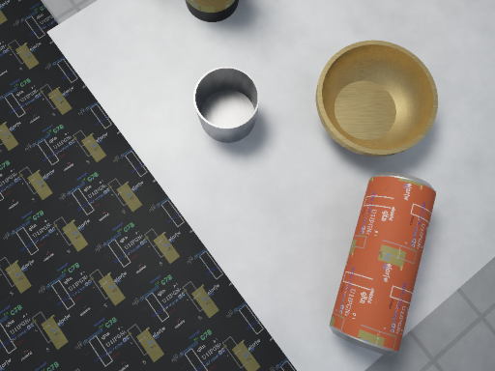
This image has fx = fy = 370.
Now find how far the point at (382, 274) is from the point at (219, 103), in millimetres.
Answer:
203
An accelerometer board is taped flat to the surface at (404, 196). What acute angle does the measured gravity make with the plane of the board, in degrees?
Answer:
78
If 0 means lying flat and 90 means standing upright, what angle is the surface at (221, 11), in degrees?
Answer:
89
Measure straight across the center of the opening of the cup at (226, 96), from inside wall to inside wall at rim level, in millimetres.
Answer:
52
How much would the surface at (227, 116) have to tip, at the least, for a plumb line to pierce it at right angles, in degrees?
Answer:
0
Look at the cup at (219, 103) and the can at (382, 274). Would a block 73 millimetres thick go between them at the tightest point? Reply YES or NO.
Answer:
YES
